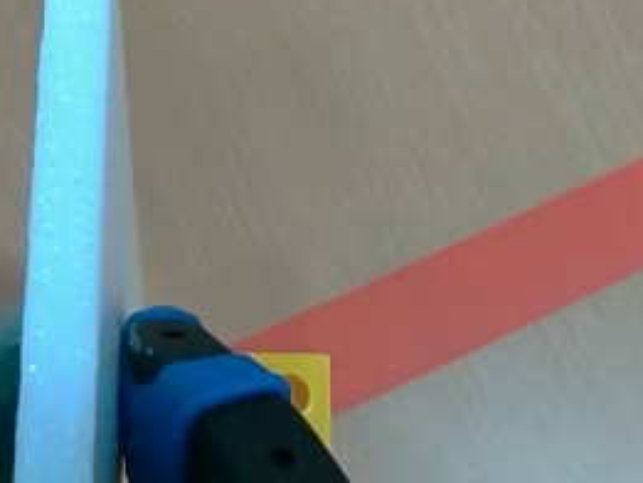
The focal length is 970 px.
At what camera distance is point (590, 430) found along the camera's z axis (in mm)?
183

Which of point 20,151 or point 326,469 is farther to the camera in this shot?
point 20,151

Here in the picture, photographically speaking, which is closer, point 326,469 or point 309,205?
point 326,469

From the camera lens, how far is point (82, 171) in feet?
0.295

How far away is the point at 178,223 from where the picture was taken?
0.603ft

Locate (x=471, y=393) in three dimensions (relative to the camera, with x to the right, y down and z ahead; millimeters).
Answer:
(27, 28, 182)

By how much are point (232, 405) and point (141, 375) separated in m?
0.014

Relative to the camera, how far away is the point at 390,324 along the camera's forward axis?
0.184 m

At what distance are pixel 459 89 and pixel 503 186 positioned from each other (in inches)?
0.85

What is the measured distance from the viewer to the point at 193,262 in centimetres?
18.2

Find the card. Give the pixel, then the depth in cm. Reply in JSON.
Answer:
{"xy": [72, 154], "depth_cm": 9.0}

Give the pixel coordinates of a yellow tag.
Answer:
[301,388]

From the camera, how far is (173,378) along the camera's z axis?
102 mm

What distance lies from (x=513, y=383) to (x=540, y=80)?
0.062 meters

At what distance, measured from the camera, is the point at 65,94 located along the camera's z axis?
91 mm

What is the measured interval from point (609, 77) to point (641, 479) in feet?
0.261

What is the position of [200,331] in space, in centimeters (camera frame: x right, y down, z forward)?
(-1.5, 1.1, 11.6)

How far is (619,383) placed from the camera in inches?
7.34
